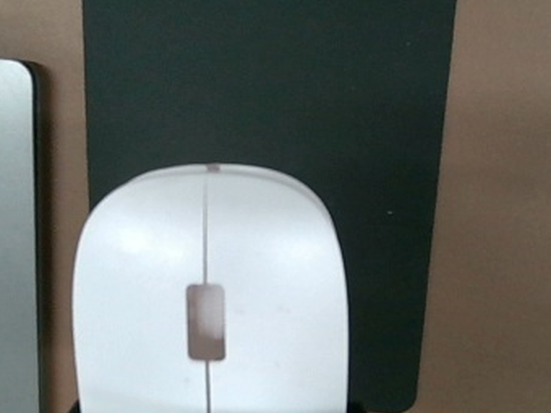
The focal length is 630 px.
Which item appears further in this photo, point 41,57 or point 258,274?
point 41,57

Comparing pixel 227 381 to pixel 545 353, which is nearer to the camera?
pixel 227 381

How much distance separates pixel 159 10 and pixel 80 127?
66 millimetres

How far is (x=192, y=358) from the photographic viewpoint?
12.9 cm

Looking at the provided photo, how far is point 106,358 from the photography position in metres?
0.130

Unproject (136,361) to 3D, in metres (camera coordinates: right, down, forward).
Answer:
(-0.029, 0.032, 0.129)

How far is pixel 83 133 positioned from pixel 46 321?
0.101 metres

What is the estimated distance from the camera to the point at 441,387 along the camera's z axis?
0.305 meters

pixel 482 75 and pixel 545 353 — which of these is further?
pixel 545 353

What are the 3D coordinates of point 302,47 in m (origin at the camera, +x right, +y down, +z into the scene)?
(0.011, -0.069, 0.274)

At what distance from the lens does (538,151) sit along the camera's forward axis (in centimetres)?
27.5

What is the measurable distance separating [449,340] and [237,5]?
183 millimetres

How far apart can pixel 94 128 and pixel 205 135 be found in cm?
5.3

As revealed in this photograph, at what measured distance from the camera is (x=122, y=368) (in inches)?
5.12

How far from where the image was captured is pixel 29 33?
0.943 ft

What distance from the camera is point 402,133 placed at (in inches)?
10.96

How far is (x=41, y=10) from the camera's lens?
284 mm
